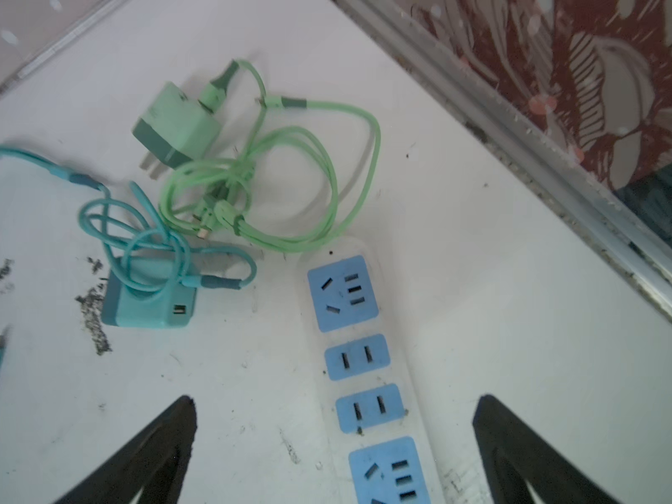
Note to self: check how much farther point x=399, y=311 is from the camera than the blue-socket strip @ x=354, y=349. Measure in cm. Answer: ~2.8 centimeters
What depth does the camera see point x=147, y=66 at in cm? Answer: ~24.2 centimeters
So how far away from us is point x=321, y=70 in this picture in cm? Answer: ~22.3 centimeters
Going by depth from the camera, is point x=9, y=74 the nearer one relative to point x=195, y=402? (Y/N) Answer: N
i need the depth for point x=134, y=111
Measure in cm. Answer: ~23.4 centimeters
